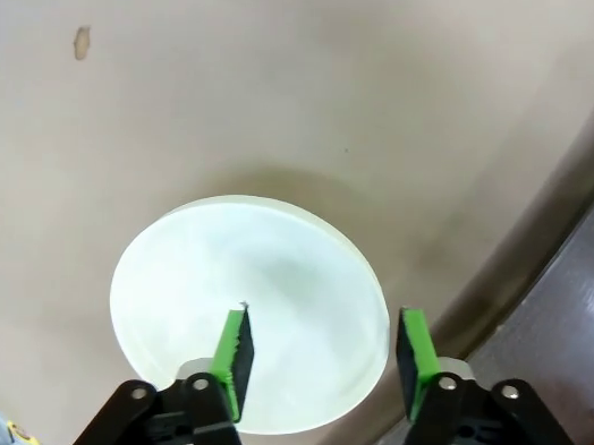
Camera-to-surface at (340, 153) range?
7.1 in.
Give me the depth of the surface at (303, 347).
7.1 in.
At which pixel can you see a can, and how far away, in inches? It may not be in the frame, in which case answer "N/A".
N/A
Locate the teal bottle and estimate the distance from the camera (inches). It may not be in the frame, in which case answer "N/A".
N/A
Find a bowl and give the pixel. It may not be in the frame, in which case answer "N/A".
(247, 276)
